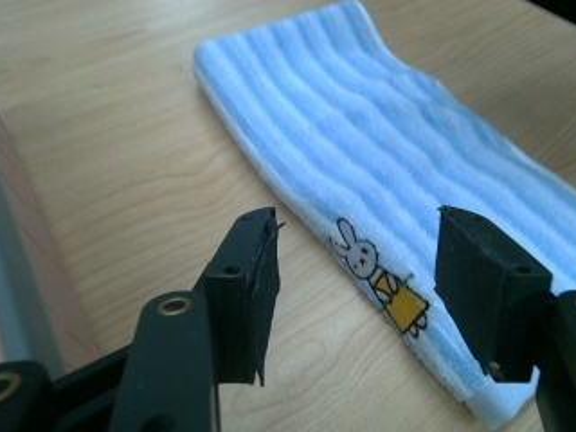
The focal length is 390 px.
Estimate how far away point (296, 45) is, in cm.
26.4
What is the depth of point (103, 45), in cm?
29.2
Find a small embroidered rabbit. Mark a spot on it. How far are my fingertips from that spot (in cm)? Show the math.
Where the fingertips would meet: pixel (350, 242), depth ≈ 11.4 cm
Small embroidered rabbit: pixel (405, 306), depth ≈ 16.8 cm
Ahead = object depth - fingertip depth = 16.8 - 11.4 = 5.4 cm
Right of the fingertips ≈ 2.9 cm
Down from the fingertips ≈ 3.2 cm
Straight-line distance = sqrt(ahead^2 + right^2 + down^2) = sqrt(5.4^2 + 2.9^2 + 3.2^2) = 6.9 cm
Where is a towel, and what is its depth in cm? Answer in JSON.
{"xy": [368, 148], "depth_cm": 21.9}
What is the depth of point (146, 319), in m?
0.066
